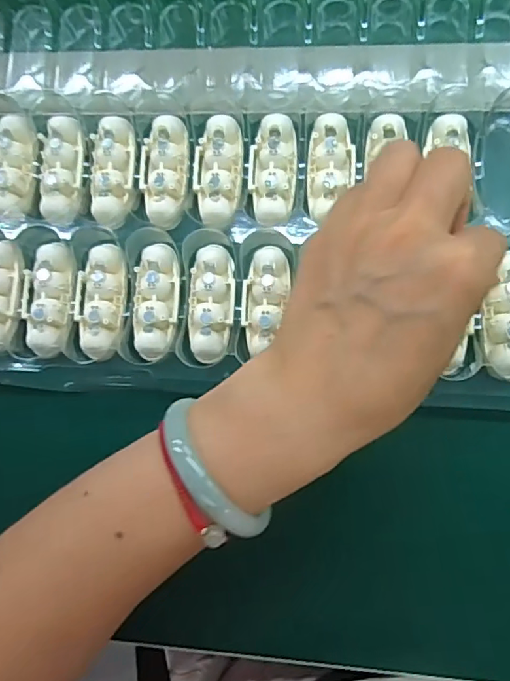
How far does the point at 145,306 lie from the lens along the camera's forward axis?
0.285m

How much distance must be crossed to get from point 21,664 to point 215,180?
237 mm

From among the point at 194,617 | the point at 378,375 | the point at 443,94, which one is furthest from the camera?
the point at 443,94

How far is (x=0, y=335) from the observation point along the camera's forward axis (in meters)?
0.294

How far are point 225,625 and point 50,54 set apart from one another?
34.2cm

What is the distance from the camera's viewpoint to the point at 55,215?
0.303 meters

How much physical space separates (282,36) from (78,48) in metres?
0.128

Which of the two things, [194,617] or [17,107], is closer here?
[194,617]

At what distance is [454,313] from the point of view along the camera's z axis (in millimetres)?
180

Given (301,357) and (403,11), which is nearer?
(301,357)

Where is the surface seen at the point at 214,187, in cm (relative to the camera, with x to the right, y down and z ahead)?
(-2.2, -8.4, 28.8)

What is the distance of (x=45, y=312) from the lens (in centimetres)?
29.1

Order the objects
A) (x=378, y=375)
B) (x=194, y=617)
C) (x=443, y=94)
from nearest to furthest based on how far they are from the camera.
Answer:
(x=378, y=375), (x=194, y=617), (x=443, y=94)

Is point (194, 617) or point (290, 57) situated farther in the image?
point (290, 57)

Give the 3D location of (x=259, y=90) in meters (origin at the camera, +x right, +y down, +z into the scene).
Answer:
(0.003, -0.144, 0.305)

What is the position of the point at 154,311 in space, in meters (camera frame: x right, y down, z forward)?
(-0.055, -0.016, 0.286)

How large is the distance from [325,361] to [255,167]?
15.3 cm

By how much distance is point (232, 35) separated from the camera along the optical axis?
0.327 meters

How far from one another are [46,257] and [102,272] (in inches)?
1.32

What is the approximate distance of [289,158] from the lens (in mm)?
291

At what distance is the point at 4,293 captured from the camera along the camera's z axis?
30.0cm

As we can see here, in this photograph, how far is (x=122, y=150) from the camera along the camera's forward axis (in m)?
0.300

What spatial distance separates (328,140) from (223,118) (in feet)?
0.197
